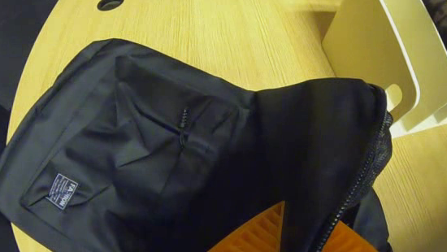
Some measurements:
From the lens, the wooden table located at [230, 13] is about 45 cm away.
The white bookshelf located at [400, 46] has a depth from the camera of 23 cm.
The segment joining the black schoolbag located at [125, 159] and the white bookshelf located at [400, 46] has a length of 35 cm.
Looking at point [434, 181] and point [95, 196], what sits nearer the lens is point [95, 196].
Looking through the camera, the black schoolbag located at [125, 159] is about 29 cm away.
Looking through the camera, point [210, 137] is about 31 cm away.
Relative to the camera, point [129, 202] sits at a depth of 28 cm.
